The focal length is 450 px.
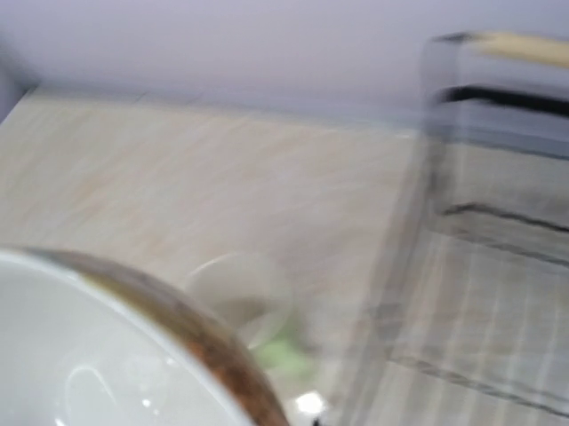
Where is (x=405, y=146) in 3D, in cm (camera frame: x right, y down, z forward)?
(14.4, -7.6, 50.5)

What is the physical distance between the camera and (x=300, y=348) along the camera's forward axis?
406 mm

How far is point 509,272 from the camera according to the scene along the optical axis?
1.307 ft

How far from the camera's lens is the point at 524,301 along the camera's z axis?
38.1 centimetres

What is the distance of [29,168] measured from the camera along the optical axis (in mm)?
648

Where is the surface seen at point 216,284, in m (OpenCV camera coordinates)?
(-0.052, 0.059, 0.369)

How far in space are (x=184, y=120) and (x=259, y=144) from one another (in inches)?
5.12

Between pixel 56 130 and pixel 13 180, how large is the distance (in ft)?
0.346

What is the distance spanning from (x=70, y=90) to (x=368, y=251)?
0.597 meters

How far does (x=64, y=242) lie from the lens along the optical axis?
545 mm

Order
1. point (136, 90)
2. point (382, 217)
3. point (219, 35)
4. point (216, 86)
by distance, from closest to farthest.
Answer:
1. point (382, 217)
2. point (219, 35)
3. point (216, 86)
4. point (136, 90)

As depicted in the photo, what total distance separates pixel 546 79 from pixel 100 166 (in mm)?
562

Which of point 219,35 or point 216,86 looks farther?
point 216,86

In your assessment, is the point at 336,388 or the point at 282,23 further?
the point at 282,23

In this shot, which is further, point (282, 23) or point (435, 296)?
point (282, 23)

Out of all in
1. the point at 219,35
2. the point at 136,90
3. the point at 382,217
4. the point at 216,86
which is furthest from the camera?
the point at 136,90

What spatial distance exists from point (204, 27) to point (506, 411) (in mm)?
512

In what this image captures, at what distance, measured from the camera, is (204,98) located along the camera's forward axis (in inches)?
25.08

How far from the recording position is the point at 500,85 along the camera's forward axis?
44.5 cm

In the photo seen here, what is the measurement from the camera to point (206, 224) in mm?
509

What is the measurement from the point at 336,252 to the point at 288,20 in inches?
10.04

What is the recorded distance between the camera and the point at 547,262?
39.4 centimetres

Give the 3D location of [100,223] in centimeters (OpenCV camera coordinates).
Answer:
(-22.5, 1.3, 54.8)
